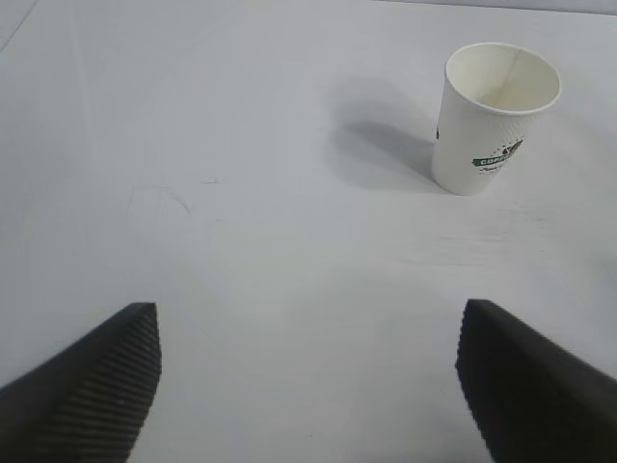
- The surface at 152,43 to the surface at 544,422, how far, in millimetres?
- 582 millimetres
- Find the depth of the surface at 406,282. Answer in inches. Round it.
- 16 inches
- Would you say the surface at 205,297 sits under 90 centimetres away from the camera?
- yep
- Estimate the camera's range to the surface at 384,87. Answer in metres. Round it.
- 0.55 metres
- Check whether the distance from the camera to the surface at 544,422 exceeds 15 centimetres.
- nope
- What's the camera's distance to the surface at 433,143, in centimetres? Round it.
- 50 centimetres
